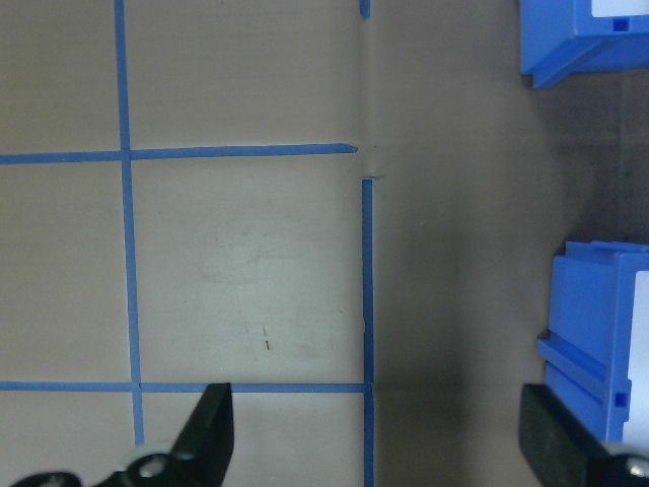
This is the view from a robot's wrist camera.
Query: Please compute the straight-line distance between pixel x=52, y=66 and pixel x=124, y=66. [cm]
Result: roughly 7.4cm
Query: camera to pixel x=163, y=48 distance pls
[cm]
Result: roughly 45.8cm
Query: Can you tell if pixel x=194, y=467 is closer to the camera than pixel x=413, y=192?
Result: yes
